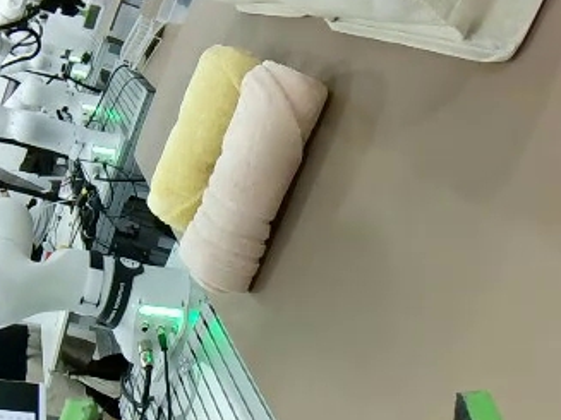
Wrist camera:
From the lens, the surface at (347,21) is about 21.9 inches away.
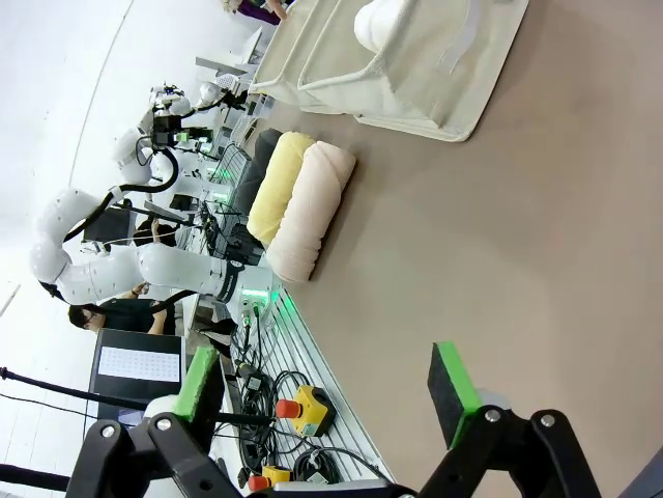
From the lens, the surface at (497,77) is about 13.0 inches away.
